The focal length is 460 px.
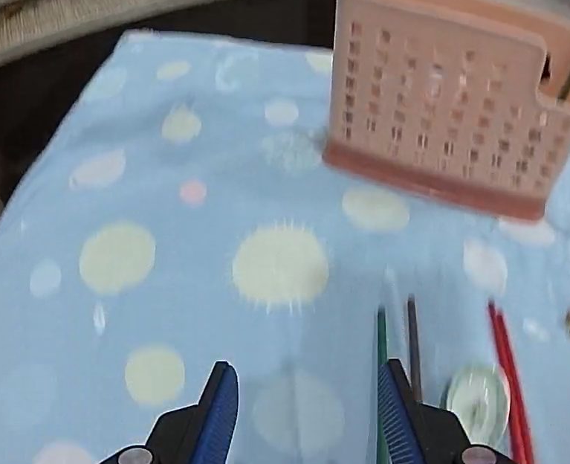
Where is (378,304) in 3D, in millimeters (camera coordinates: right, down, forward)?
(57, 44, 271)

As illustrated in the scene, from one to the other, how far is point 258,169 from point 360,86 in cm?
10.0

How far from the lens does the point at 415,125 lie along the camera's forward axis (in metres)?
0.303

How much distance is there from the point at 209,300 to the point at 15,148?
2.339 feet

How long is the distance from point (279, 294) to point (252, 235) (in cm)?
4.9

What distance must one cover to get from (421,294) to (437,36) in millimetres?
161

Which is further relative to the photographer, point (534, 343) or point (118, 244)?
point (118, 244)

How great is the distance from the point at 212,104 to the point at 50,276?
20.8cm

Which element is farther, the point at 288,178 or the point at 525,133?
the point at 288,178

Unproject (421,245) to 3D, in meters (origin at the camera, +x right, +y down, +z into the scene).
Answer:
(0.093, 0.009, 0.301)

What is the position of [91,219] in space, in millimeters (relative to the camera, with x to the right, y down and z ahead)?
(-138, -10, 306)

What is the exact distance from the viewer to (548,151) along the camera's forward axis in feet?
0.913

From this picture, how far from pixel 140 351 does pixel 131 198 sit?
0.123 metres

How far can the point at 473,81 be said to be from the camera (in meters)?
0.262

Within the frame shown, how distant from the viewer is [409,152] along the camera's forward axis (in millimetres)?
320

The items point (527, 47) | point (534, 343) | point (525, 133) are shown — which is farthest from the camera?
point (525, 133)

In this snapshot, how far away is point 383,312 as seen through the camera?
0.267 meters

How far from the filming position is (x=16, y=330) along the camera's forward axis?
245 mm

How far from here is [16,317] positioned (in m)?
0.251

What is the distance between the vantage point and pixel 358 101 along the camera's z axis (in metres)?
0.312

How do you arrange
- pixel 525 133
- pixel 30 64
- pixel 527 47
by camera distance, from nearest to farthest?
pixel 527 47, pixel 525 133, pixel 30 64

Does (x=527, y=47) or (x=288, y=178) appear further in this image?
(x=288, y=178)

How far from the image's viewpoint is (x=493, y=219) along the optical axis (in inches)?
12.57
